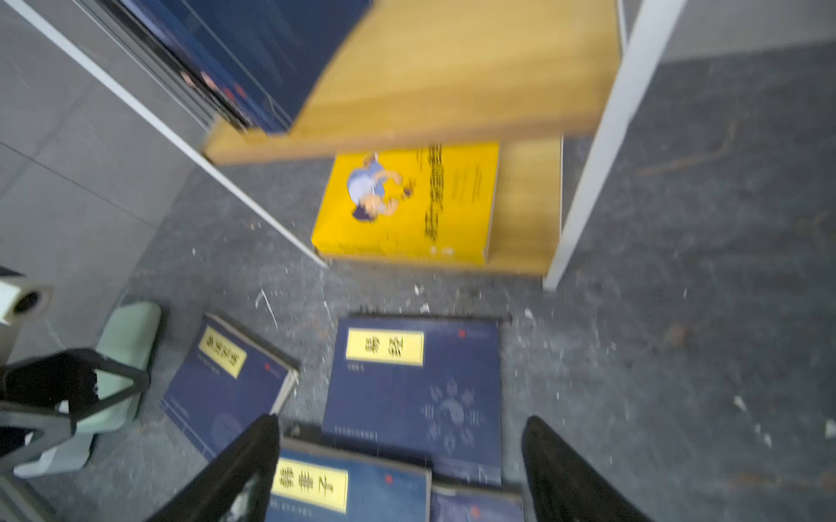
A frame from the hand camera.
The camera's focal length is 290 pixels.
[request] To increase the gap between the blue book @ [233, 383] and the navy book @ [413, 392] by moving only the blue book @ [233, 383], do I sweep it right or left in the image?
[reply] left
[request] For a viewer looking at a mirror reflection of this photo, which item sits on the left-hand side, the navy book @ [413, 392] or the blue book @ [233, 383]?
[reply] the navy book
